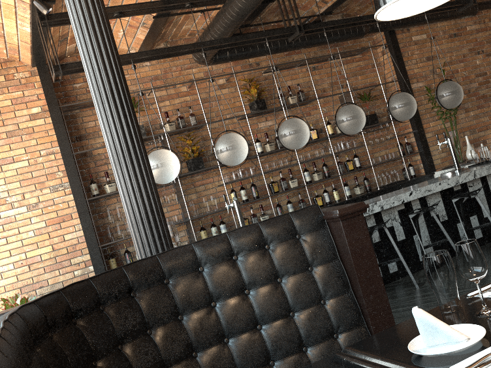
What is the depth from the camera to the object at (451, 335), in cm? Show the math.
Edge pixels: (411, 311), (486, 333)
Physical span across the view ≈ 23.0 cm
Apparent span = √((486 - 411)² + (333 - 311)²) = 78 px
Focal length ≈ 580 px
Distance from the camera = focal length × physical span / apparent span = 580 × 23.0 / 78 = 171.0 cm
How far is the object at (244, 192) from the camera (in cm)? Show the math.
Edge pixels: (240, 184), (245, 202)
Physical span across the view ≈ 25.1 cm
Apparent span = √((245 - 240)² + (202 - 184)²) = 19 px
Distance from the camera = focal length × physical span / apparent span = 580 × 25.1 / 19 = 766.2 cm
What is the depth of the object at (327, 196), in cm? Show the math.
Edge pixels: (323, 185), (329, 204)
Physical span across the view ≈ 29.4 cm
Apparent span = √((329 - 323)² + (204 - 185)²) = 20 px
Distance from the camera = focal length × physical span / apparent span = 580 × 29.4 / 20 = 852.6 cm
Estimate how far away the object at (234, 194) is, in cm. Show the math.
Edge pixels: (232, 184), (235, 202)
Physical span across the view ≈ 24.7 cm
Apparent span = √((235 - 232)² + (202 - 184)²) = 18 px
Distance from the camera = focal length × physical span / apparent span = 580 × 24.7 / 18 = 795.9 cm
